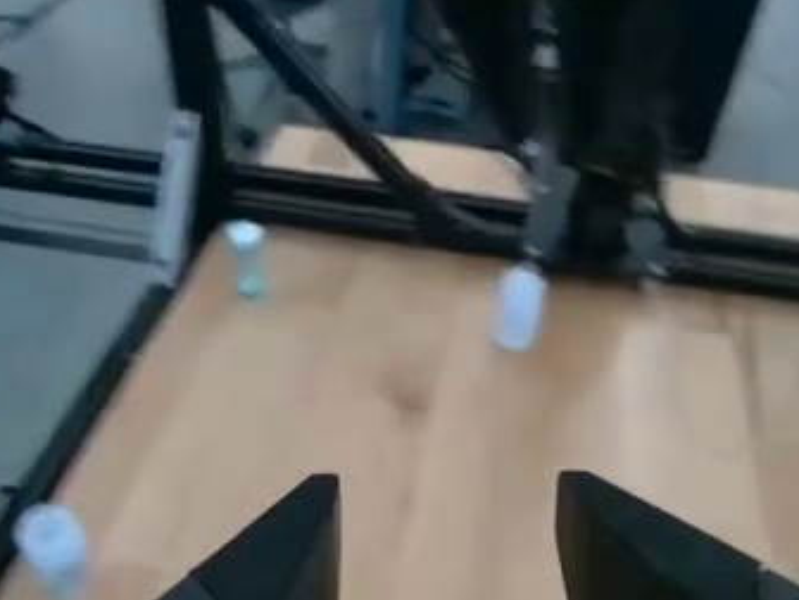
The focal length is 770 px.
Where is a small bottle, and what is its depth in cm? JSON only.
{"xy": [243, 234], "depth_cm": 63.5}
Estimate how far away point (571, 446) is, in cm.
56.2
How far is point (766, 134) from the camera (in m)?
2.734
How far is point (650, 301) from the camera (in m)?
0.681
